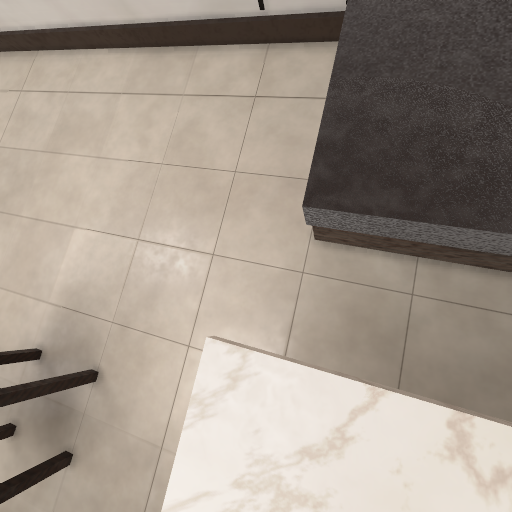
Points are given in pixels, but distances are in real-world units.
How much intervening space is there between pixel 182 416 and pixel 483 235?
1.22 metres

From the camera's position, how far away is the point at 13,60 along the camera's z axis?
6.566 ft

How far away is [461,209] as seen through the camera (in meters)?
0.63

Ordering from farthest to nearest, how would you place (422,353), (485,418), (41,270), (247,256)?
1. (41,270)
2. (247,256)
3. (422,353)
4. (485,418)

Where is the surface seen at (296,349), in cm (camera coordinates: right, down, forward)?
(16.2, 37.4, 112.7)

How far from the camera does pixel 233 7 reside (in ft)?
4.51

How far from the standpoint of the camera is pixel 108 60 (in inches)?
69.29

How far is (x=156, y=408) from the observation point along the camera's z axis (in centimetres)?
121.4

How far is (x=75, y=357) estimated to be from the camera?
1.36 m

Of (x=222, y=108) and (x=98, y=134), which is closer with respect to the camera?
(x=222, y=108)

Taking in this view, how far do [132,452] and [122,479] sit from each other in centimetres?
11.1

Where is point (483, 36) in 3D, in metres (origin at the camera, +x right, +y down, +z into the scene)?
(0.567, -0.547, 0.702)

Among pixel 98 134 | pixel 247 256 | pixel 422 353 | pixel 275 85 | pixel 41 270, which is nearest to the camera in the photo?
pixel 422 353

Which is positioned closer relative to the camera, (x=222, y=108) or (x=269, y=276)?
(x=269, y=276)

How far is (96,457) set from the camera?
123.2cm

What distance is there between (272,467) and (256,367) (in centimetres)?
15.8

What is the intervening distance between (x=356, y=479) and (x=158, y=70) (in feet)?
6.56

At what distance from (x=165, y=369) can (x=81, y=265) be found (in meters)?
0.72

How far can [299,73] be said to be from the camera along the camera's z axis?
4.593ft

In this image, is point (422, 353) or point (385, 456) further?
point (422, 353)

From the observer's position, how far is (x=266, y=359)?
50.9 cm

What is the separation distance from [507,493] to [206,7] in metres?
1.96

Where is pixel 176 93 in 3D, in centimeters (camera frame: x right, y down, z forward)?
(-44.2, -90.4, 156.7)
